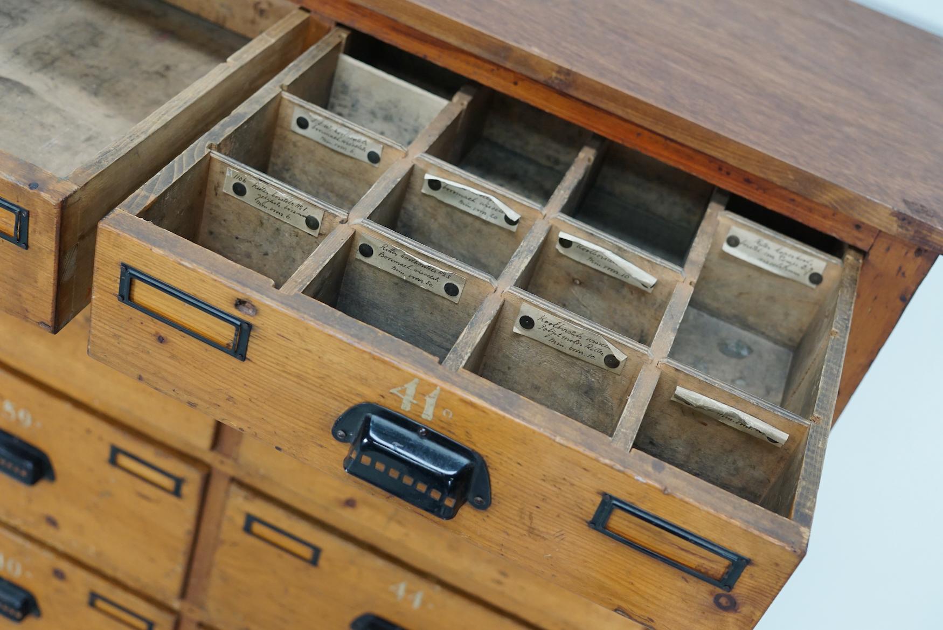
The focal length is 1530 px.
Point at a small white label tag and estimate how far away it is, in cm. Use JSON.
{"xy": [569, 339], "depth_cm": 82.3}
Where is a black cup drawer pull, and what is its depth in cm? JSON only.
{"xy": [412, 461], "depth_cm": 76.8}
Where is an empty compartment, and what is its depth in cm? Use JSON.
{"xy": [244, 216], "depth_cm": 86.8}
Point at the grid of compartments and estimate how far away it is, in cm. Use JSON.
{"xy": [531, 256], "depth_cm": 85.0}
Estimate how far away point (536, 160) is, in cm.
102.5
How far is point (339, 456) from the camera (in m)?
0.798
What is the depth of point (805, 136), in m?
0.891
